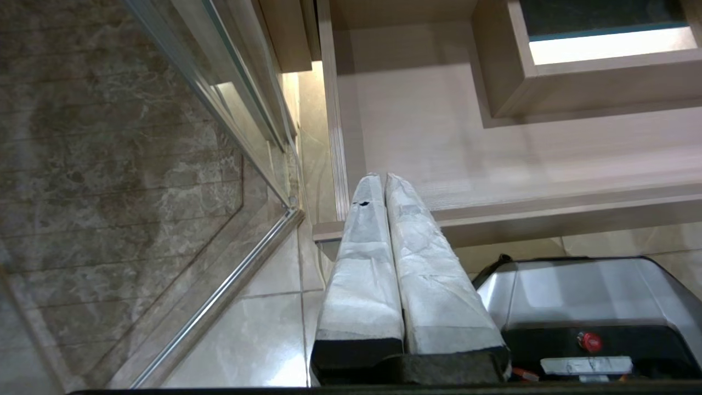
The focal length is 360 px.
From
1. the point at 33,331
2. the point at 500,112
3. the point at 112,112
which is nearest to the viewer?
the point at 500,112

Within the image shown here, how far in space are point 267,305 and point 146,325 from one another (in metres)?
0.23

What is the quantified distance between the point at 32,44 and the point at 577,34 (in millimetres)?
1164

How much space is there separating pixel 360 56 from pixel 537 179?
341 mm

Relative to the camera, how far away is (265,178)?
0.53 m

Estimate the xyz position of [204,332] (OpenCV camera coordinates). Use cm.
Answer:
(-27.6, 24.5, 69.3)

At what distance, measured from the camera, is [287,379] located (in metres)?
0.67

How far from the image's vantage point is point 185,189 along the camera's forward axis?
2.471ft

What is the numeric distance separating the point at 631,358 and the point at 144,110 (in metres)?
0.99

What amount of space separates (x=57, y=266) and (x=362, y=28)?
737mm

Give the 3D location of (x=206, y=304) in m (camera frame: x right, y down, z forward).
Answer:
(-0.268, 0.188, 0.681)

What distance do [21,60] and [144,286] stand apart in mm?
623

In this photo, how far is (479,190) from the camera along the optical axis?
53.4cm

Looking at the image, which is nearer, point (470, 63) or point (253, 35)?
point (253, 35)

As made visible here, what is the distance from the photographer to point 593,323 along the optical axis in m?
0.50

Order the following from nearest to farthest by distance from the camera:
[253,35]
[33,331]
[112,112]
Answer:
[253,35], [33,331], [112,112]

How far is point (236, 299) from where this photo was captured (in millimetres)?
711

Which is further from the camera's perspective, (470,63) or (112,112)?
(112,112)

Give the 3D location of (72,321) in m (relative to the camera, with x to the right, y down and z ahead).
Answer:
(-0.523, 0.219, 0.685)

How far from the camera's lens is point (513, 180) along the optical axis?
0.54 meters

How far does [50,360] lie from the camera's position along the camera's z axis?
0.67 meters

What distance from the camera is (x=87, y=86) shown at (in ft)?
2.67

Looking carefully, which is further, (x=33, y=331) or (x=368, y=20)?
(x=33, y=331)
